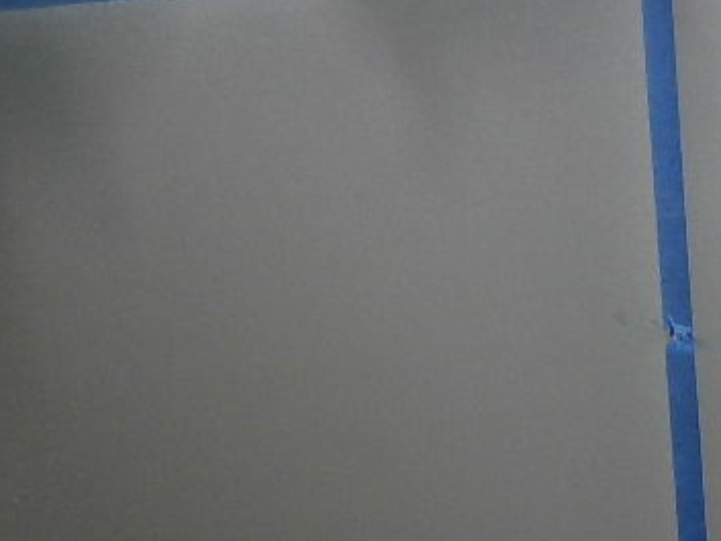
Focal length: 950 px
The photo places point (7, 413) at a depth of 14 inches.
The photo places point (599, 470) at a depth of 13 inches.
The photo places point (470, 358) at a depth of 13 inches.
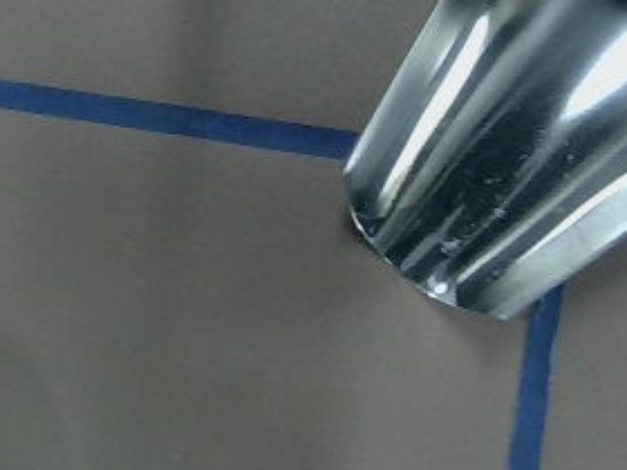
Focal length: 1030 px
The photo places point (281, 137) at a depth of 14 inches.
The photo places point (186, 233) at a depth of 14 inches.
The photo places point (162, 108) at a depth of 14 inches.
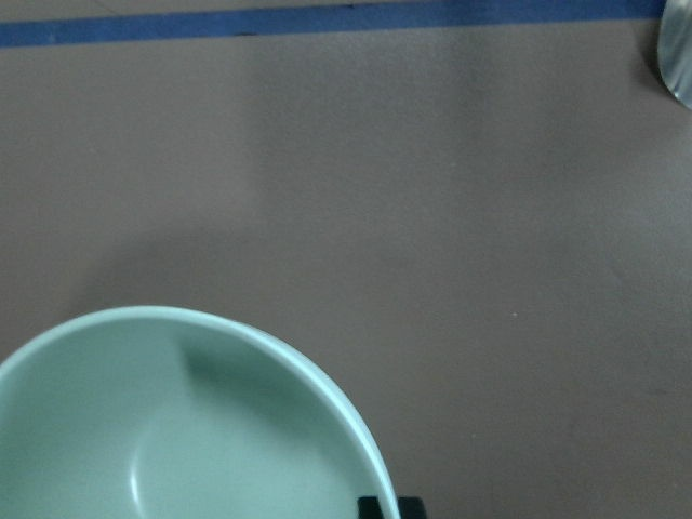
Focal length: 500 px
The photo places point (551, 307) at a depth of 7 inches.
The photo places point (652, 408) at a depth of 7 inches.
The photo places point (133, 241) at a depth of 8 inches.
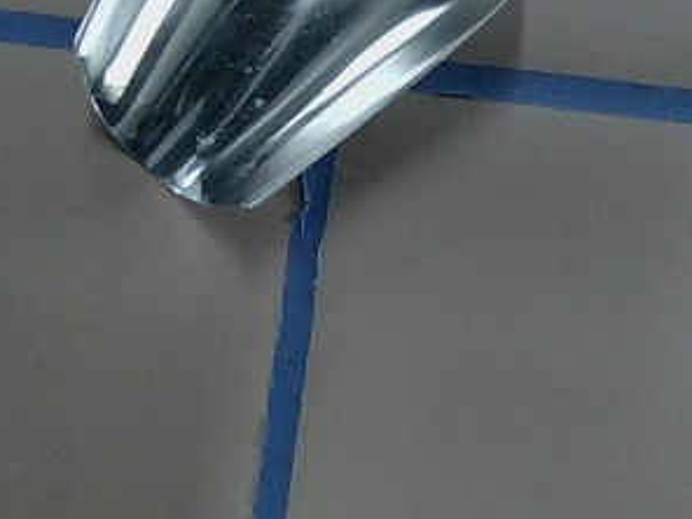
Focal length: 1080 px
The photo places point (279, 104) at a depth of 12 inches.
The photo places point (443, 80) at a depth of 13 inches.
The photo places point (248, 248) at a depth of 13 inches.
